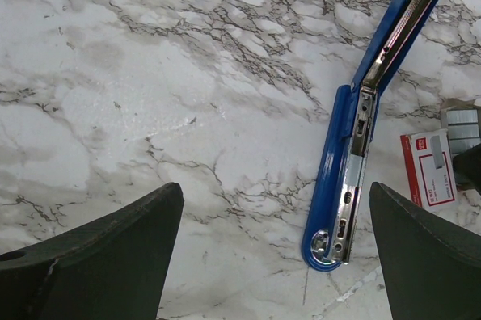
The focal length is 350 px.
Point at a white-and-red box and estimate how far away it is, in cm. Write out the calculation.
Location: (425, 145)
Edges: (423, 132), (436, 209)
Size in the image = √((436 - 423)² + (209 - 132)²) = 78 px
Physical size ≈ 6.5 cm
Distance = focal length × physical size / size in the image = 350 × 6.5 / 78 = 29.2 cm
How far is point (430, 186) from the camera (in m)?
0.294
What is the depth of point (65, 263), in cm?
7.1
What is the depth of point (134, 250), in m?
0.102
